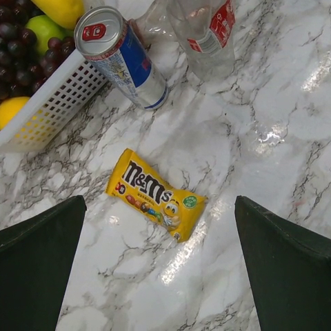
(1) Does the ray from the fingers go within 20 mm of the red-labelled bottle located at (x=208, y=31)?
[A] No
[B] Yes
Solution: [A] No
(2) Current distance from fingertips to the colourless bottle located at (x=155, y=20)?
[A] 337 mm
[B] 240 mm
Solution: [A] 337 mm
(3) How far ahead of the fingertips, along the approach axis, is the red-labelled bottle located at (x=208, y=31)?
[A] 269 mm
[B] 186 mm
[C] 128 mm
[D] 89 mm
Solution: [B] 186 mm
